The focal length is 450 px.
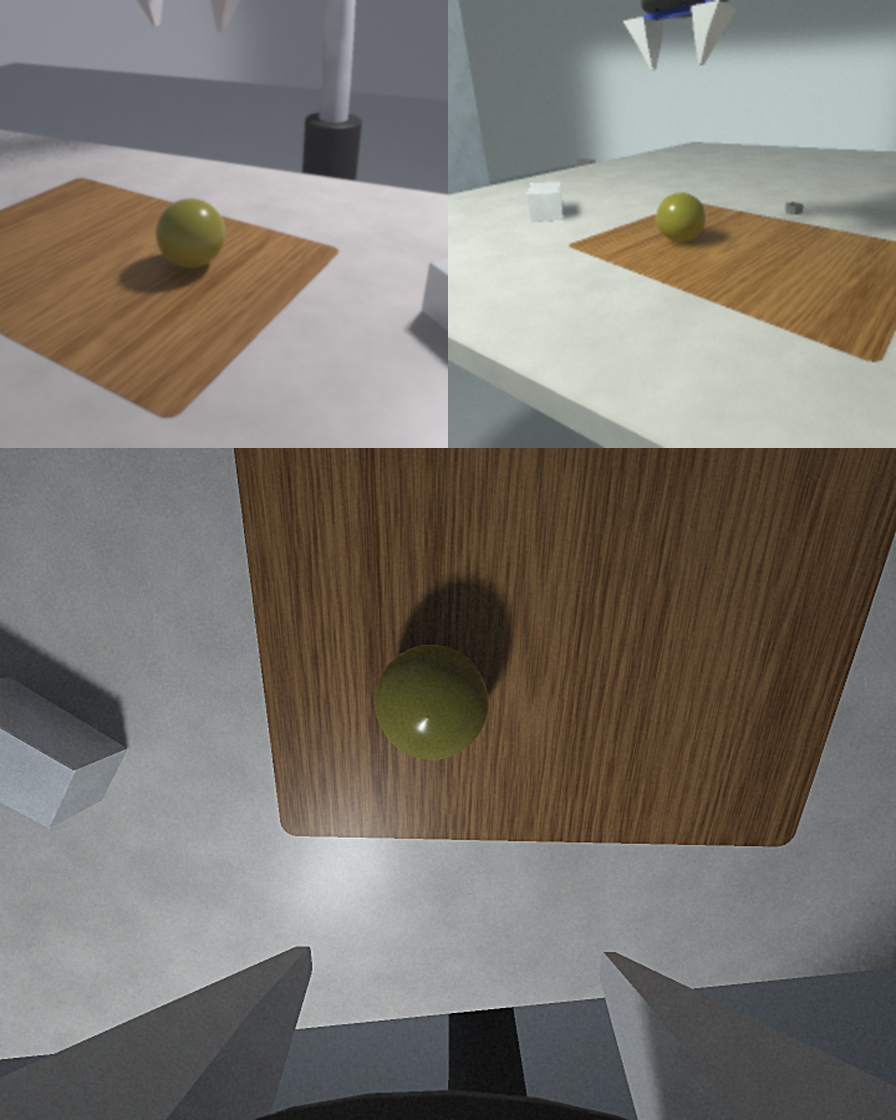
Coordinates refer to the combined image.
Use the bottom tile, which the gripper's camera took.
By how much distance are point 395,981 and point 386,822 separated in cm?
14.4

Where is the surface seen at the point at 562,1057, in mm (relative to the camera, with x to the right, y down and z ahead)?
(408, 979, 1601)

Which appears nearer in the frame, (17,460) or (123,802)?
(17,460)

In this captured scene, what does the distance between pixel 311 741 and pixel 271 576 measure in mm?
99

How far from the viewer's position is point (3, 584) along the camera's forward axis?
0.861ft

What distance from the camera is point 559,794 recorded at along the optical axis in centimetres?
30.6

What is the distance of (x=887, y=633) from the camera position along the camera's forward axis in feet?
0.88

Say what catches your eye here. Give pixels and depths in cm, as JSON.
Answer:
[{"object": "block", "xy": [50, 758], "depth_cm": 25.3}, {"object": "ball", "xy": [430, 702], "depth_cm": 22.1}]

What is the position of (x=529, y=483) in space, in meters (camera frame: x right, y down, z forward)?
(0.044, -0.163, 0.242)

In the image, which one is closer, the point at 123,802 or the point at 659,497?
the point at 659,497

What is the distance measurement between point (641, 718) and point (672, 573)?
0.08 meters

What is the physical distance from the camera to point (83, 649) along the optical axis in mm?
275

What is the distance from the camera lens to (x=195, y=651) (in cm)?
27.5

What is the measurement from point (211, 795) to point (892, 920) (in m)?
0.52

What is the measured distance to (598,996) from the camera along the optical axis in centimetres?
37.1

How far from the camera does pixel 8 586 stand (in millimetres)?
263

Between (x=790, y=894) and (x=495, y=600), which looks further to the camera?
(x=790, y=894)

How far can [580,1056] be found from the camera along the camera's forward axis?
159.8cm
